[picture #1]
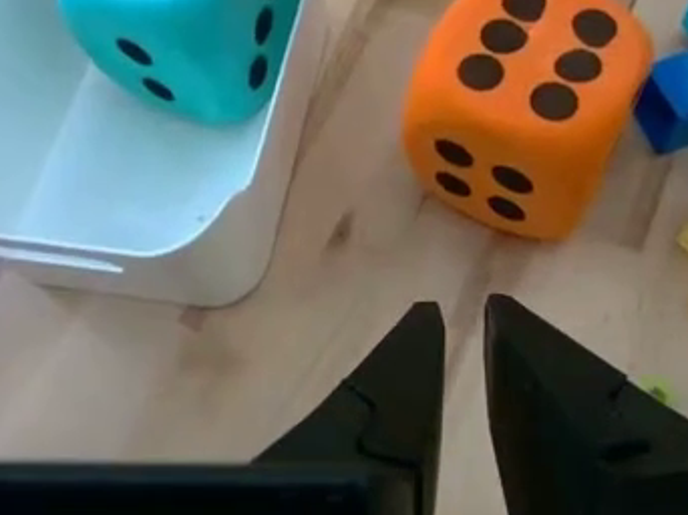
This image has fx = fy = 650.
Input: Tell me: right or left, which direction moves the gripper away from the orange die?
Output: Left
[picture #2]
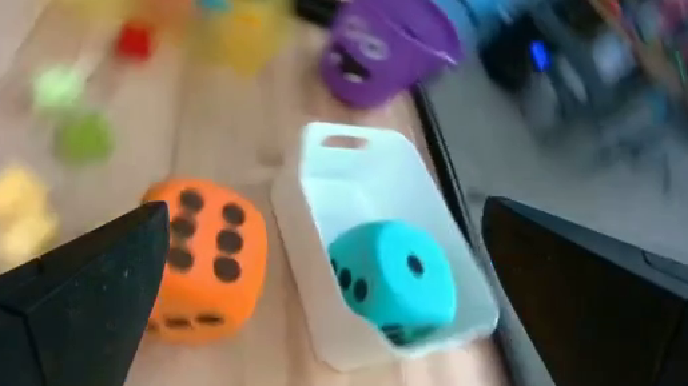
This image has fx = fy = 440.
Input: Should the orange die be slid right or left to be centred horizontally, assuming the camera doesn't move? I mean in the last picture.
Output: Right
